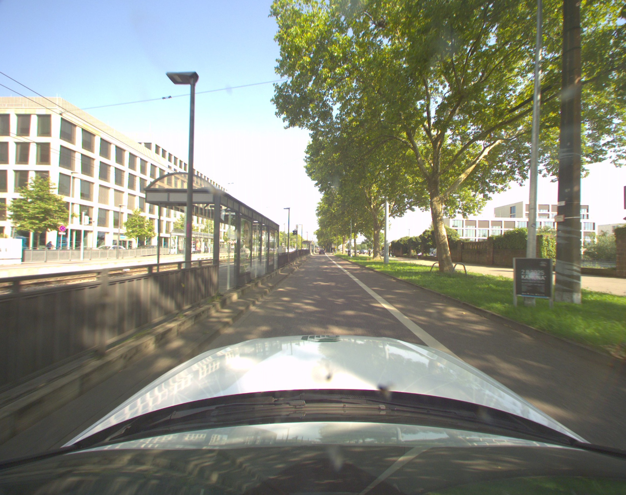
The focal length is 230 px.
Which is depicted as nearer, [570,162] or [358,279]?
[570,162]

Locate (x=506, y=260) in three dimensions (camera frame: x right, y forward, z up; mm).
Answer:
(15973, 19755, -1219)

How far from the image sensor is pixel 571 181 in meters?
6.48

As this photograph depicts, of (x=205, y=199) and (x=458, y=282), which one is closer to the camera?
(x=205, y=199)

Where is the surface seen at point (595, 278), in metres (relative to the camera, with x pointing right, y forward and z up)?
(13.57, 11.41, -1.57)

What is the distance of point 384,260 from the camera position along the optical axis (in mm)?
24096

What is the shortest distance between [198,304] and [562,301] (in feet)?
28.2

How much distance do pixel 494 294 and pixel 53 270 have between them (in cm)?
1861

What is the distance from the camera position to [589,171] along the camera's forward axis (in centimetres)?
1390

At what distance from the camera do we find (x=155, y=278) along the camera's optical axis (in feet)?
25.6

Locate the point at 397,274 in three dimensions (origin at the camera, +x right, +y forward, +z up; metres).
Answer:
(4.03, 11.81, -1.43)

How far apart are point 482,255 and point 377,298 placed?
2140cm

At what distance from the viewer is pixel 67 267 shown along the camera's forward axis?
40.2 feet

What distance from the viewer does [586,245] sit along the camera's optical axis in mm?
54779

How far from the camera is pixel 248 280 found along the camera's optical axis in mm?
8258

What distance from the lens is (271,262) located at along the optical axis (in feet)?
39.1

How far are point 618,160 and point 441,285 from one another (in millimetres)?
13199

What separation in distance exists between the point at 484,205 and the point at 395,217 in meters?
13.2

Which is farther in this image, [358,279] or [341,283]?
[358,279]

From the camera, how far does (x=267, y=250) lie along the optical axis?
11148 millimetres

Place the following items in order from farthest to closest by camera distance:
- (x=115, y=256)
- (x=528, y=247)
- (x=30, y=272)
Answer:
(x=115, y=256), (x=30, y=272), (x=528, y=247)

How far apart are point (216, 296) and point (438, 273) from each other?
1089cm

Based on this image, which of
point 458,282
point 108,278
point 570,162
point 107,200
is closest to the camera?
point 570,162
